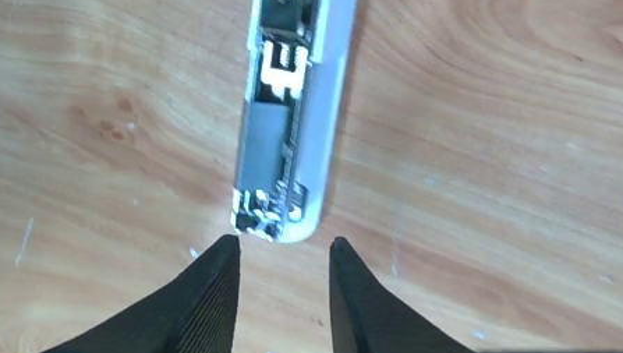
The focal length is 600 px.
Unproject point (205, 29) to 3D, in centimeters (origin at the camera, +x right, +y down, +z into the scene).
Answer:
(-3.5, -4.9, 19.8)

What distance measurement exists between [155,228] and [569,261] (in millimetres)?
144

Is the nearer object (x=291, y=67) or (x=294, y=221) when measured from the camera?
(x=291, y=67)

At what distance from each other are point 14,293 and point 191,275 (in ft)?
0.539

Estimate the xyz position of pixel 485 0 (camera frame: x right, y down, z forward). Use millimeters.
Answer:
(52, -53, 179)

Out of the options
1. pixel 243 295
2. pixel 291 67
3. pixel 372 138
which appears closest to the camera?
pixel 291 67

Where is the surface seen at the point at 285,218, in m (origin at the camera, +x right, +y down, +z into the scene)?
(-0.008, 0.012, 0.179)

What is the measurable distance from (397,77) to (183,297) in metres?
0.114

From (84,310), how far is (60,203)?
0.146 ft

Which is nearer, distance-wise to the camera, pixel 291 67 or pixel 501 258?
pixel 291 67

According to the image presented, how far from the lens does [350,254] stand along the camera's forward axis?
129 mm

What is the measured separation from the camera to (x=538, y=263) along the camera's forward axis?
196 millimetres

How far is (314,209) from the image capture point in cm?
19.8

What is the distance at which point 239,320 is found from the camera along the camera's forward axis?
0.224 meters

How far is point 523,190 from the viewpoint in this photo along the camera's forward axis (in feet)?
0.626

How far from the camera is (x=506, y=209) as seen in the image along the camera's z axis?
19.3 cm

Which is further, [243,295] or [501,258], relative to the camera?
[243,295]

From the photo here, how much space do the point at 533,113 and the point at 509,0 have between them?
3.5cm

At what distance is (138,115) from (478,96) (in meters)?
0.115

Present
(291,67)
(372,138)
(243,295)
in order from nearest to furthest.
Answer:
(291,67) → (372,138) → (243,295)

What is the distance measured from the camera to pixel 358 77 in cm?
19.2

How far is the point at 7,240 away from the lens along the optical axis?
23.6cm

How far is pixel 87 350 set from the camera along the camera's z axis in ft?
0.254
